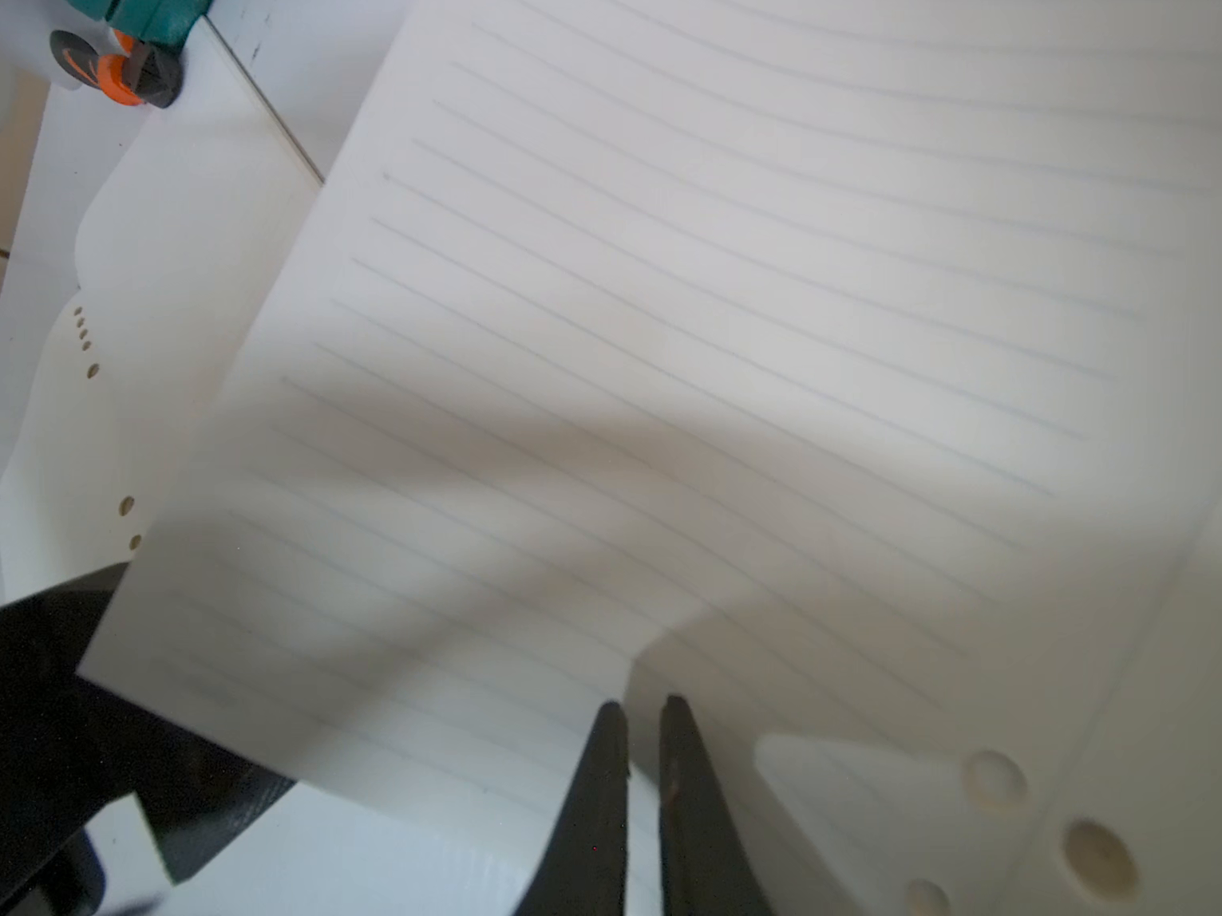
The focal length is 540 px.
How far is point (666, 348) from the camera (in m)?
0.101
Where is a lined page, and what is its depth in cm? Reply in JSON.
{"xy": [796, 299], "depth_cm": 9.3}
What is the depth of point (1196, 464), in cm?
6.9
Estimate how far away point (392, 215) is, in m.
0.127
